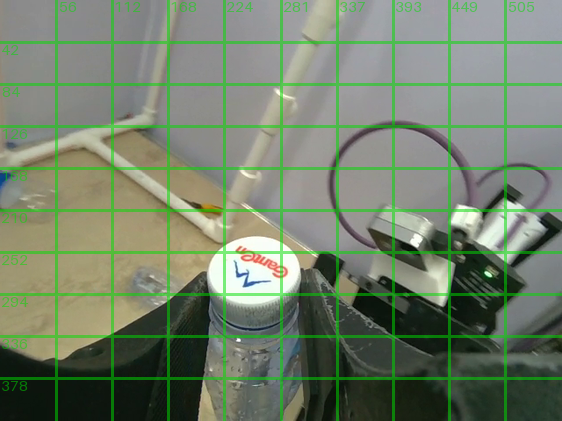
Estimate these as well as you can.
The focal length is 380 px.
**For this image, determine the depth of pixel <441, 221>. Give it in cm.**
73.2 centimetres

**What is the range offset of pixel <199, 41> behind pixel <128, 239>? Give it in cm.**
15.5 centimetres

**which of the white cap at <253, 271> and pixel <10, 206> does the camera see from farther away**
pixel <10, 206>

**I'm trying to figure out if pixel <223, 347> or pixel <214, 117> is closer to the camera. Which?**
pixel <223, 347>

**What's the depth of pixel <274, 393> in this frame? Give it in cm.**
15.0 centimetres

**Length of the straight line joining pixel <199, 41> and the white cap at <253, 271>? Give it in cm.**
81.2 centimetres

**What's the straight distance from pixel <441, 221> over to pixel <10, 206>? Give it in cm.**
76.3 centimetres

